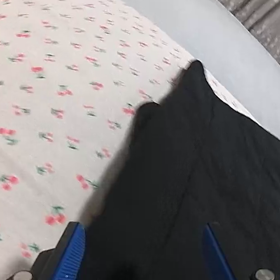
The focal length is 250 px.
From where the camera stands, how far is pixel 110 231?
0.171 m

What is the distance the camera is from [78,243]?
106 mm

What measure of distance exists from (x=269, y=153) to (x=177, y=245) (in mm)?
257

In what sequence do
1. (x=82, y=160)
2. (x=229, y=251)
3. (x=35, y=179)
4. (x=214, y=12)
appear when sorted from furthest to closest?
1. (x=214, y=12)
2. (x=82, y=160)
3. (x=35, y=179)
4. (x=229, y=251)

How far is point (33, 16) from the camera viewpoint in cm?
27.2

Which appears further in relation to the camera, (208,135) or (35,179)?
(208,135)

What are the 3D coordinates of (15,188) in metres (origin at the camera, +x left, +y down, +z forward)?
(0.091, 0.033, 0.166)

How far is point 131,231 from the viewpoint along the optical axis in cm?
17.7

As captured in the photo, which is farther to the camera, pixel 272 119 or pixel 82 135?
pixel 272 119

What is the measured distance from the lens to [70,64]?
266 millimetres

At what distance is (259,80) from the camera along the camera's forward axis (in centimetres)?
68.2

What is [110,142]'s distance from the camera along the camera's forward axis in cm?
24.1

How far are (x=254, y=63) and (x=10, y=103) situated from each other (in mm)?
785

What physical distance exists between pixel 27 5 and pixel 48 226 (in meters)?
0.279

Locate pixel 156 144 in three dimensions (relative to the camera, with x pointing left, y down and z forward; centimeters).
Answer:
(-1.5, 0.4, 23.6)

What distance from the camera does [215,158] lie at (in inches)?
11.02

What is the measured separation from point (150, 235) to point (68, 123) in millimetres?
121

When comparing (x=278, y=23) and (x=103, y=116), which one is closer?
(x=103, y=116)

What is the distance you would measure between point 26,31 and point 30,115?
122 millimetres

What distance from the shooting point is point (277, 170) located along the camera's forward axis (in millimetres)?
357

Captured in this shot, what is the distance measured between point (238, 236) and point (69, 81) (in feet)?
0.790

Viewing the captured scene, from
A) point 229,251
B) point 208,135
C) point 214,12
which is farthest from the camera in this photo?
point 214,12

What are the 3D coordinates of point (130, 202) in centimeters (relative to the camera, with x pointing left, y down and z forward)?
(0.8, 4.8, 19.1)
